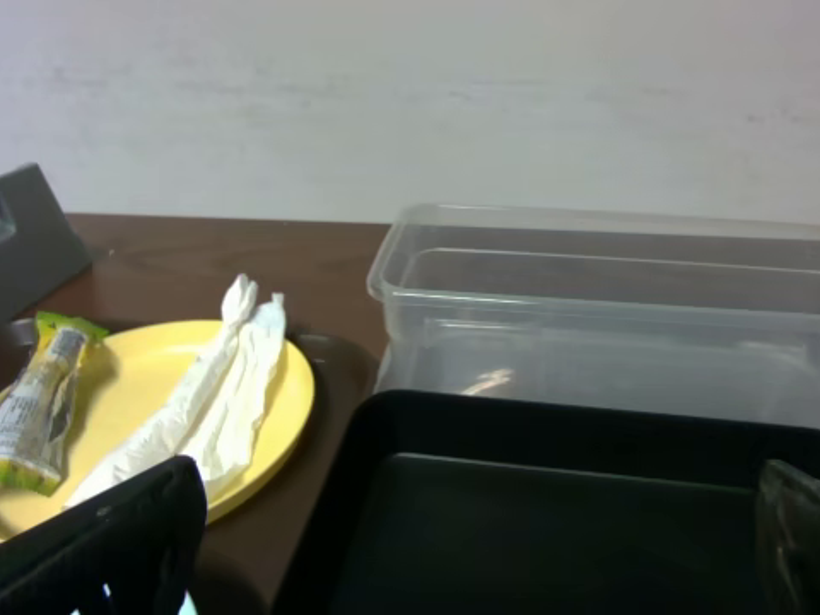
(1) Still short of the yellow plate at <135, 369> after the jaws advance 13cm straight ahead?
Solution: yes
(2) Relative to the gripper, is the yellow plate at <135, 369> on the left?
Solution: yes
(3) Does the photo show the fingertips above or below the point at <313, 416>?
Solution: below
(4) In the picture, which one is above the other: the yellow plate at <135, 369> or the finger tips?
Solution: the yellow plate at <135, 369>
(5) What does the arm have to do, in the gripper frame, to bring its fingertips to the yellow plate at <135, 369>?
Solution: left by 22.9cm / down by 12.4cm / forward by 24.9cm
